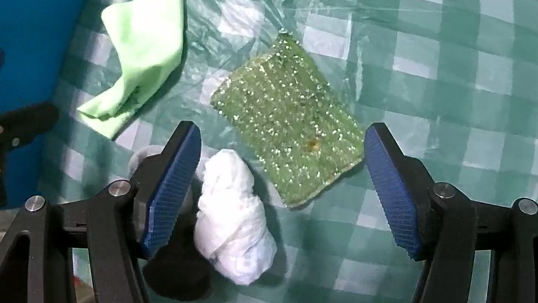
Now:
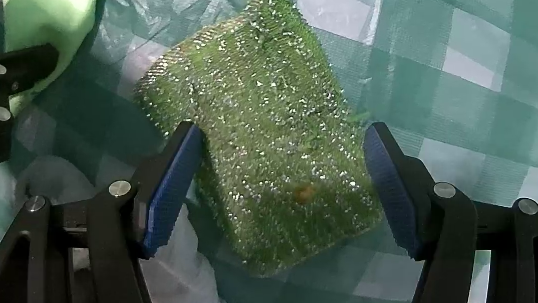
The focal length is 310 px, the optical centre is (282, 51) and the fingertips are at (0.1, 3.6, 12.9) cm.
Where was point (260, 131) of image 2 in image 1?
[286, 111]
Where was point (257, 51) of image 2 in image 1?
[280, 68]
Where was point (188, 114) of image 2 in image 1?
[245, 107]
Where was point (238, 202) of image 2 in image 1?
[277, 155]
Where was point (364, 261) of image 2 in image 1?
[360, 198]
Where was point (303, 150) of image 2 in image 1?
[310, 118]
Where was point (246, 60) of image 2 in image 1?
[275, 74]
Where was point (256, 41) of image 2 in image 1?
[280, 63]
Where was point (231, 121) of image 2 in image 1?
[269, 108]
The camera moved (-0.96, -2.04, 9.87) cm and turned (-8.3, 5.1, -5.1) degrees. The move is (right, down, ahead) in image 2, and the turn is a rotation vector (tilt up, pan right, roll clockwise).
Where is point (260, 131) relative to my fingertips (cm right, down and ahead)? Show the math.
Same point in image 1: (286, 111)
Lens distortion: small
Corrected for the turn = (286, 111) rotated by (8.3, -5.1, 5.1) degrees = (255, 64)
Parallax in y = 64 − 131 = -67 px
Pixels from centre = 64 − 51 = 13 px
Depth = (focal length × move down − pixels from centre × move ahead) / parallax = (310 × (-2.04) − 13 × 9.87) / (-67) = (-632.4 − 128.31) / (-67) = -760.71 / (-67) = 11.4 cm
Right of the camera = (x − centre x) × depth / focal length = (260 − 282) × 11.4 / 310 = -0.8 cm
Down from the camera = (y − centre y) × depth / focal length = (131 − 51) × 11.4 / 310 = 2.9 cm
From the fingertips = (right, down, depth) − fingertips = (-0.8, 2.9, 11.4) − (0.1, 3.6, 12.9) = (-0.9, -0.7, -1.5) cm
Between the fingers? maybe
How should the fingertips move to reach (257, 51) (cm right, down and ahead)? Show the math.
Same point in image 1: (280, 68)
Lens distortion: small
Corrected for the turn = (280, 68) rotated by (8.3, -5.1, 5.1) degrees = (253, 22)
Parallax in y = 22 − 51 = -29 px
Pixels from centre = 22 − 51 = -29 px
Depth = (focal length × move down − pixels from centre × move ahead) / parallax = (310 × (-2.04) − (-29) × 9.87) / (-29) = (-632.4 − (-286.23)) / (-29) = -346.17 / (-29) = 11.9 cm
Right of the camera = (x − centre x) × depth / focal length = (257 − 282) × 11.9 / 310 = -1.0 cm
Down from the camera = (y − centre y) × depth / focal length = (51 − 51) × 11.9 / 310 = 0.0 cm
From the fingertips = (right, down, depth) − fingertips = (-1.0, 0.0, 11.9) − (0.1, 3.6, 12.9) = (-1.1, -3.6, -1.0) cm
Between the fingers? no
